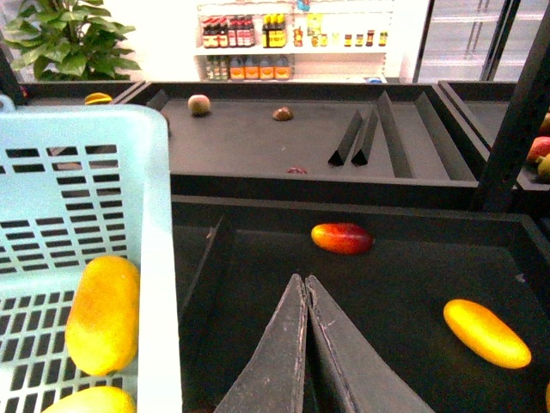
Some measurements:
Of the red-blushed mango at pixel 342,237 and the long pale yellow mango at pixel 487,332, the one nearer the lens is the long pale yellow mango.
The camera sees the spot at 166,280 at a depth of 17.7 cm.
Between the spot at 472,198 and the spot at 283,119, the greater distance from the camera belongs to the spot at 283,119.
